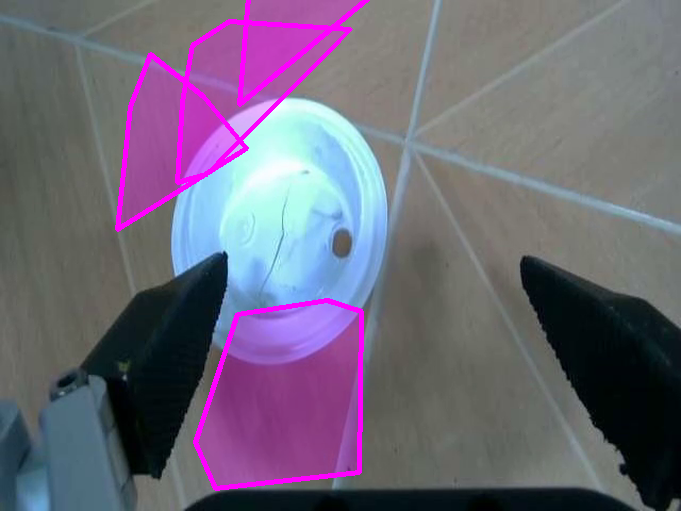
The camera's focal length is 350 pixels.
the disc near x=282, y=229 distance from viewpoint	17 cm.
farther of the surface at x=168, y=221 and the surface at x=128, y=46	The surface at x=128, y=46.
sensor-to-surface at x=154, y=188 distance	19 cm.
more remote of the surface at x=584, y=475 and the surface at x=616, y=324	The surface at x=584, y=475.
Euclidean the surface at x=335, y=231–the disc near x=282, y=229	3 cm.
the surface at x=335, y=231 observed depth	17 cm.
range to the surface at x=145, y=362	7 cm.
